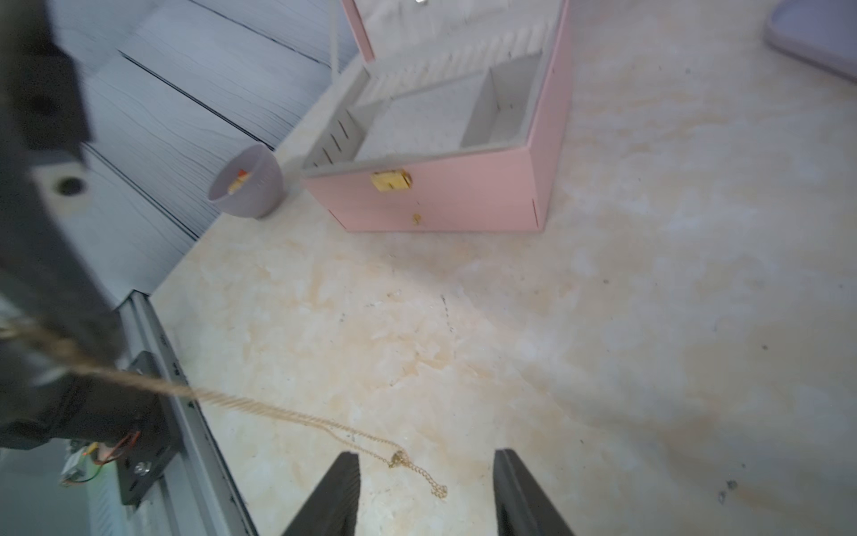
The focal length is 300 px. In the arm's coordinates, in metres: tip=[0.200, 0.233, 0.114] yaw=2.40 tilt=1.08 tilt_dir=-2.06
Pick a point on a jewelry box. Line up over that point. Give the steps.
Jewelry box: pixel (440, 194)
Spot straight below the gripper: (502, 471)
Gap right in the picture ≈ -0.016 m
Gap up in the picture ≈ 0.180 m
Picture right, in the arm's axes = (cos(yaw), sin(yaw)) = (cos(2.40), sin(2.40)) = (-0.737, 0.675)
Picture up, in the arm's axes = (-sin(yaw), cos(yaw)) = (-0.675, -0.737)
Move = gap right * picture right + gap up * picture up = -0.016 * (-0.737, 0.675) + 0.180 * (-0.675, -0.737) = (-0.110, -0.143) m
New position = tip + move = (0.200, 0.233) + (-0.110, -0.143) = (0.090, 0.090) m
Length of the move = sqrt((-0.110)^2 + (-0.143)^2) = 0.180 m
Lined up to begin with (within 0.02 m)? 0.180 >= 0.02, so no
